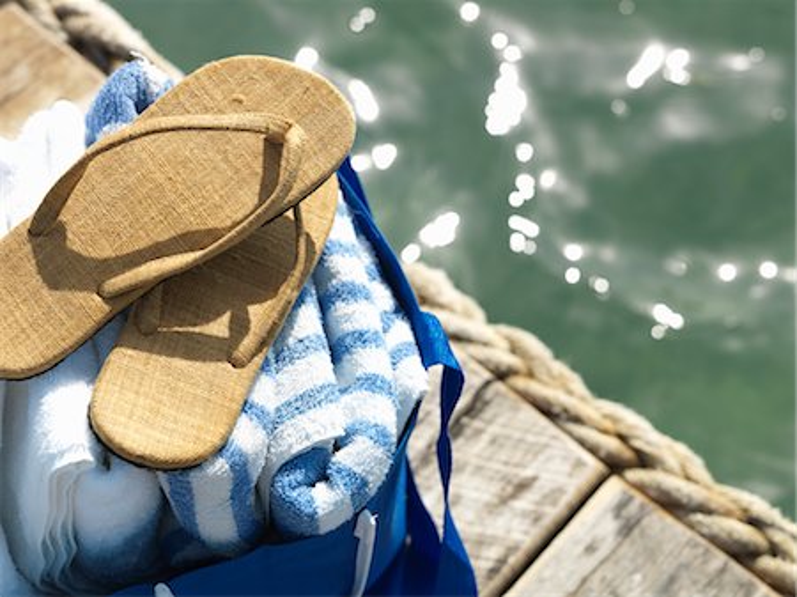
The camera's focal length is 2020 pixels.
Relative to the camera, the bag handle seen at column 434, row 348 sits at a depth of 4.4 feet.
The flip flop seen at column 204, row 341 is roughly 0.3 feet across.
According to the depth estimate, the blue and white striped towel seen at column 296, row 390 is 4.1 feet from the camera.
